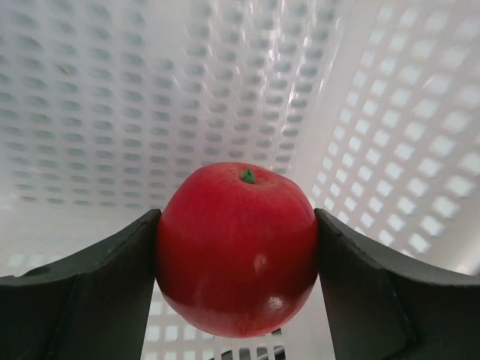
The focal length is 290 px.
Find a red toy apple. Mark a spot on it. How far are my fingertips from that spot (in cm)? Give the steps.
Where the fingertips would meet: pixel (237, 214), depth ≈ 14.9 cm
Red toy apple: pixel (238, 248), depth ≈ 10.4 cm
Ahead = object depth − fingertip depth = 10.4 − 14.9 = -4.5 cm
Right of the fingertips ≈ 0.1 cm
Down from the fingertips ≈ 0.7 cm
Total distance = √(ahead² + right² + down²) = √((-4.5)² + 0.1² + 0.7²) = 4.6 cm
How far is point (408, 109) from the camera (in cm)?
12.9
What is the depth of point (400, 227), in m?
0.136
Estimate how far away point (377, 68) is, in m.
0.141
